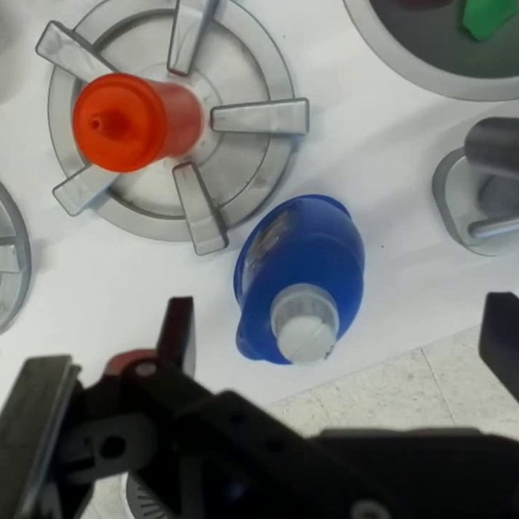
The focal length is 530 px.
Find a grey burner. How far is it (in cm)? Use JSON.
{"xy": [260, 115], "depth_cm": 26.1}
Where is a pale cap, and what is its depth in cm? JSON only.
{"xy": [305, 331], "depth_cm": 17.2}
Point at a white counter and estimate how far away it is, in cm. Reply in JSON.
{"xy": [404, 287], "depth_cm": 29.4}
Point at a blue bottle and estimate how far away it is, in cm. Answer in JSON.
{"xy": [305, 271], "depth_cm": 20.1}
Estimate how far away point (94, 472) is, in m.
0.12
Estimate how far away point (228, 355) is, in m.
0.31
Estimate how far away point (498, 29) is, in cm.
29.5
